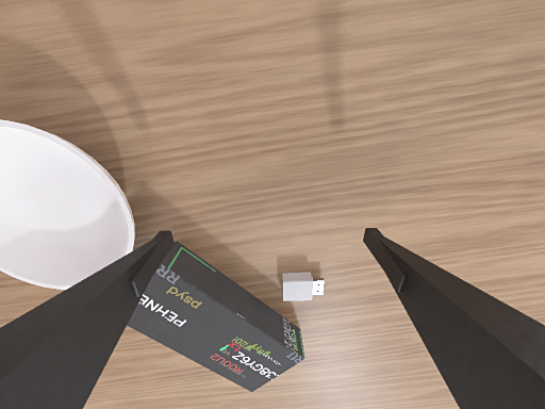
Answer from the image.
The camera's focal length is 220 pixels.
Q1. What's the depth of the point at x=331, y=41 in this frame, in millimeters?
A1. 108 mm.

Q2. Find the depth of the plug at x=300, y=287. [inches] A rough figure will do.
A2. 6 in.

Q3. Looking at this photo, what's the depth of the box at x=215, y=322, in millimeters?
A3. 148 mm.

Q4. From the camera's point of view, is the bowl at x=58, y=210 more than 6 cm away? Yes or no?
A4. Yes.

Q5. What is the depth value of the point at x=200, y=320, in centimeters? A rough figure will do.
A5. 15 cm.

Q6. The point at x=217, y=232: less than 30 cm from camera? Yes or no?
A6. Yes.

